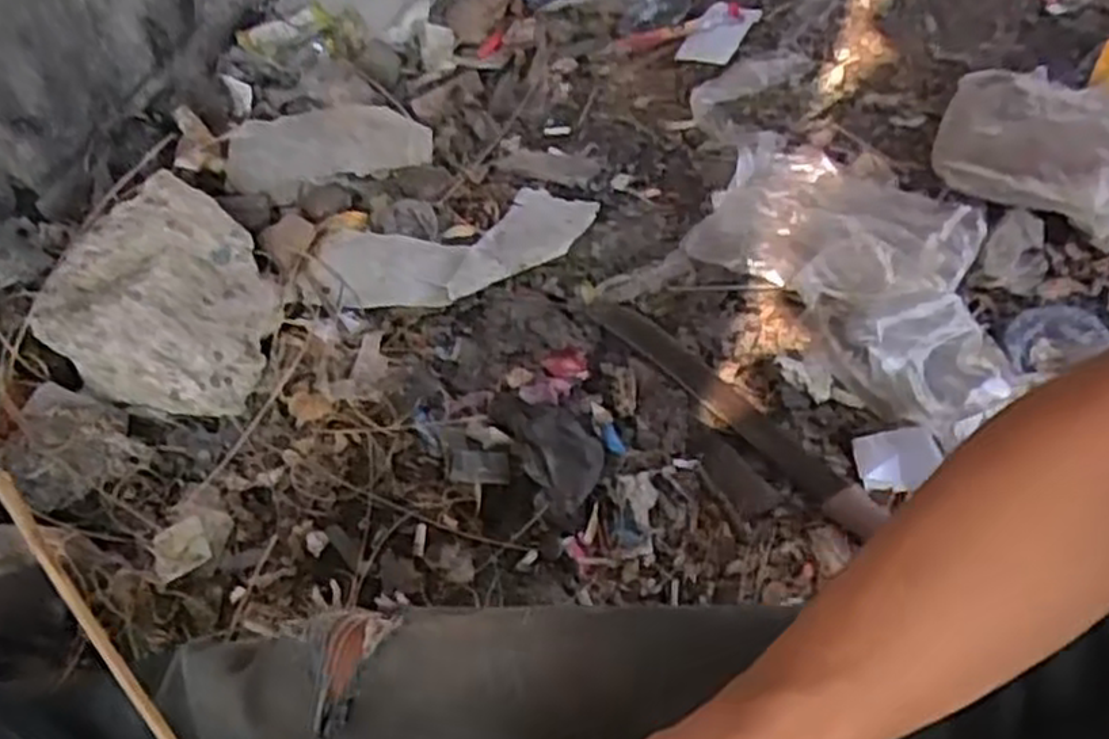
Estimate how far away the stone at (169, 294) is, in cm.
96.3
